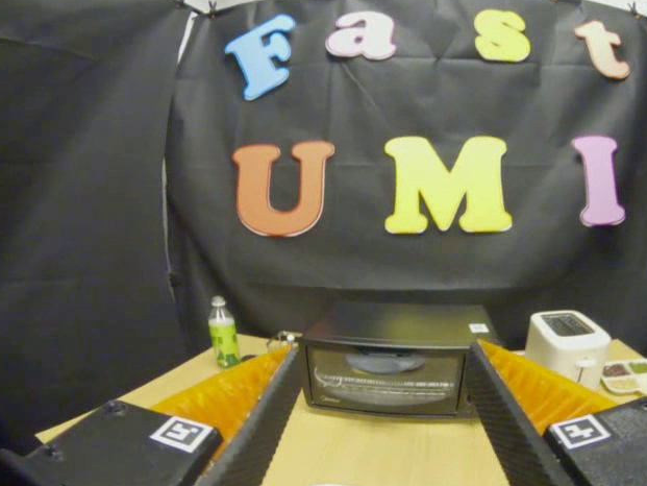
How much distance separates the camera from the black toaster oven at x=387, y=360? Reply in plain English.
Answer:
That's 49.2 centimetres.
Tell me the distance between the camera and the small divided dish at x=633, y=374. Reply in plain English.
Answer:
I'd say 43.2 centimetres.
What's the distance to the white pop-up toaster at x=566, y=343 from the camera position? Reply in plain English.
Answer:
It's about 44.0 centimetres away.
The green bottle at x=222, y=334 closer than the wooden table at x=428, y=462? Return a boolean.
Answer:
false
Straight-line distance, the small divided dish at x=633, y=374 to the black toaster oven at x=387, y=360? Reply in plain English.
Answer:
That's roughly 54.6 centimetres.
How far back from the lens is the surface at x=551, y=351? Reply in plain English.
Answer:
That's 45.2 centimetres.
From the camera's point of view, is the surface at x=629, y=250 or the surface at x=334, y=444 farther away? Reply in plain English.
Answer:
The surface at x=629, y=250 is further away.
